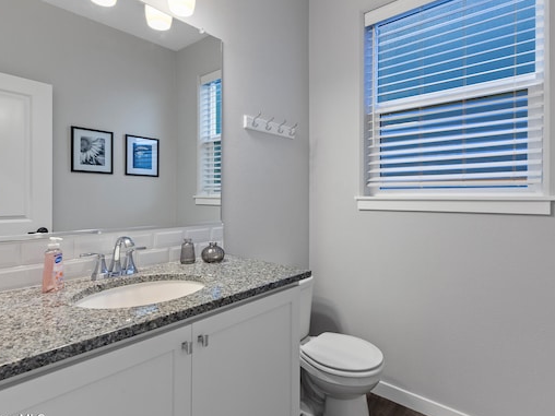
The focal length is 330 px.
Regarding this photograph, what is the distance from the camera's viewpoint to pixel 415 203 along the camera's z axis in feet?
5.91

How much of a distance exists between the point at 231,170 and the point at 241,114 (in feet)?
1.06

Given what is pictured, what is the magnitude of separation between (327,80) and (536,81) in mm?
1131

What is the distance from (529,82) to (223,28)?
151 centimetres

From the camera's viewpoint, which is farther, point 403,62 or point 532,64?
point 403,62

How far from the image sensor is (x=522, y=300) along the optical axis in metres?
1.52

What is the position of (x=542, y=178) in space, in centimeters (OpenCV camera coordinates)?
(121, -13, 147)

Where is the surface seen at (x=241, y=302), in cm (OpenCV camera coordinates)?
(-12, 32, 110)

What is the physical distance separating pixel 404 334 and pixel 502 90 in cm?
138

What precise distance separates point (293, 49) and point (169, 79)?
950mm

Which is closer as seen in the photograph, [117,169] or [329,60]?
[117,169]

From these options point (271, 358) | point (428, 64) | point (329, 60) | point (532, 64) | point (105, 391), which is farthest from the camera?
point (329, 60)

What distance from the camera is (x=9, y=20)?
3.52 feet

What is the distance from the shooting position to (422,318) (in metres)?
1.81

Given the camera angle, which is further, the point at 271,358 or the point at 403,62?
the point at 403,62

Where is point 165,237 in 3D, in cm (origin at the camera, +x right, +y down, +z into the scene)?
(-51, 13, 150)

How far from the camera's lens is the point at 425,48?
182cm

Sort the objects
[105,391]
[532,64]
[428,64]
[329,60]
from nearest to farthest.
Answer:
[105,391] → [532,64] → [428,64] → [329,60]

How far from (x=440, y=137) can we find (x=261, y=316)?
137 cm

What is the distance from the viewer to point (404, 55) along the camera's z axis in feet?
6.22

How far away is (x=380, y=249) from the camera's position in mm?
1948

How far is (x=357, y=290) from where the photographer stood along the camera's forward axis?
81.0 inches

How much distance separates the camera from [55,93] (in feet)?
3.84
